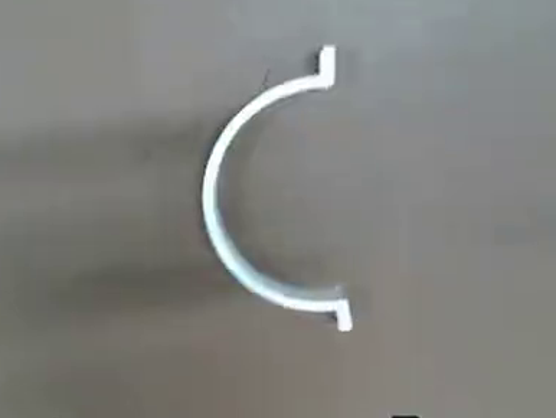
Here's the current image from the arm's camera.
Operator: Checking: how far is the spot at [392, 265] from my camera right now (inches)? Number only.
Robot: 15.8
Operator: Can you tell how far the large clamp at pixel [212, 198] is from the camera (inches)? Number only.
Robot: 14.8
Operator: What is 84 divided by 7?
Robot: 12
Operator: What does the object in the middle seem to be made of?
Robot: Probably plastic or painted metal
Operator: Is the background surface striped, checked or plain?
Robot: Plain, with soft shadows
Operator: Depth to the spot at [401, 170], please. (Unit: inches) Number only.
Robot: 15.1
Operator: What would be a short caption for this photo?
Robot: A white C-shaped bracket on a grey-brown surface
